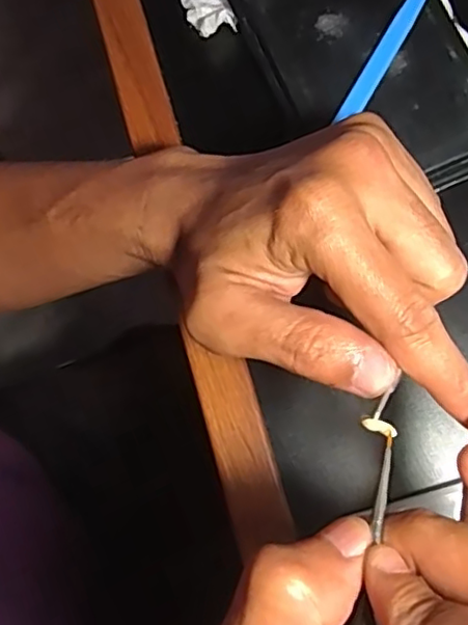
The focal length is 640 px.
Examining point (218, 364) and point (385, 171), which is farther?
point (218, 364)

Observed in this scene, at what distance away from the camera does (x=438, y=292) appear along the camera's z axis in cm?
21.0

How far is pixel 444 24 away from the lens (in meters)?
0.292

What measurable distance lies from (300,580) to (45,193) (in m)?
0.204

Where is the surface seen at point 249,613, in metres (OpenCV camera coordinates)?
(0.004, 0.067, 0.151)

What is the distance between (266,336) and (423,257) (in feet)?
0.192

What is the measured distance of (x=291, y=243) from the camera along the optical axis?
0.197 metres

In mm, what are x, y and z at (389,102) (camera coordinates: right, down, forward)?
(74, -100, 290)

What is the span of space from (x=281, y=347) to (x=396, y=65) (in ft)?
0.554

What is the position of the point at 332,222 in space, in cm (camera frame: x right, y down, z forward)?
(3.0, -2.8, 18.8)

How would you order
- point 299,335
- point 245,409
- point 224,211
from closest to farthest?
1. point 299,335
2. point 224,211
3. point 245,409

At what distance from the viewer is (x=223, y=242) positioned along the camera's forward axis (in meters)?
0.214

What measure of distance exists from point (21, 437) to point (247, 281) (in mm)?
377

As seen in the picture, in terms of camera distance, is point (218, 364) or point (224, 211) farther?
point (218, 364)

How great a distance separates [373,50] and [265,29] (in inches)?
2.13

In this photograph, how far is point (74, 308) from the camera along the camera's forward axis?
118.6 centimetres

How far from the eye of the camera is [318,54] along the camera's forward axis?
0.298 m

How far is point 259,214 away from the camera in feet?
0.675

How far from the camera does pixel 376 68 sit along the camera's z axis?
290mm

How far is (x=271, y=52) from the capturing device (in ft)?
0.991

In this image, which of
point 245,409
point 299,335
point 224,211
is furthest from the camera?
point 245,409

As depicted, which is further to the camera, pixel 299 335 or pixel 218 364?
pixel 218 364

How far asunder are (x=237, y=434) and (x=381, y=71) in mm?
180
